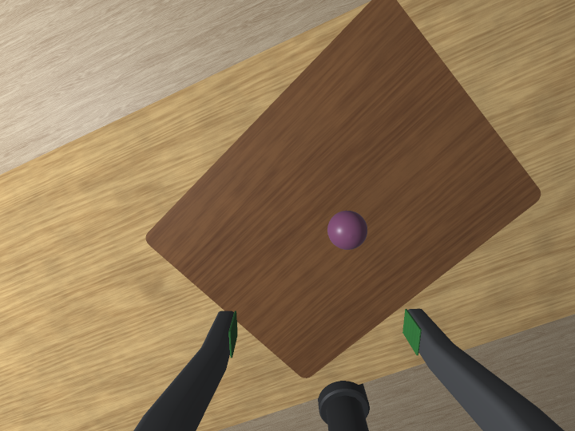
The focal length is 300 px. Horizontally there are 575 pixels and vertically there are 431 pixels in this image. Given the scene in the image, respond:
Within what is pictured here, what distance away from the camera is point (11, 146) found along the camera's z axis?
1.08 meters

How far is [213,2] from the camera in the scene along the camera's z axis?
0.96 m

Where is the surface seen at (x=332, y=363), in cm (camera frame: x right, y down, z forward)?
(8.0, 26.1, 52.9)

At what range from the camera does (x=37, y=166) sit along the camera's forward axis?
441mm

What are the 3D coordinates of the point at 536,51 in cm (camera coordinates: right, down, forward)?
(32.9, -21.7, 39.7)

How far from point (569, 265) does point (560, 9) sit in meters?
0.37

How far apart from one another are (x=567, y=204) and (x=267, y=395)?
58.1 centimetres

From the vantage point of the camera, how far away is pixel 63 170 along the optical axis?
0.44 m

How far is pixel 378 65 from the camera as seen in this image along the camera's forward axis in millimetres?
402

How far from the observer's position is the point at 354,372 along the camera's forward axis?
0.53 metres

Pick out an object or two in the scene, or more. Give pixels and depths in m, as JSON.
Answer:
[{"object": "ball", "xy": [347, 230], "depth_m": 0.406}]

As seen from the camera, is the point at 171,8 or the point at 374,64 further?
the point at 171,8

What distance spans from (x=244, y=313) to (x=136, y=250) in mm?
202

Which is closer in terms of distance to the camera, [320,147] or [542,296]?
[320,147]

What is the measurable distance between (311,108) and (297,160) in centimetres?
7.4

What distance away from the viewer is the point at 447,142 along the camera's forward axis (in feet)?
1.40

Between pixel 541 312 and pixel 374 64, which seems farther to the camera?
pixel 541 312

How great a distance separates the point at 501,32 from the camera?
1.284 feet
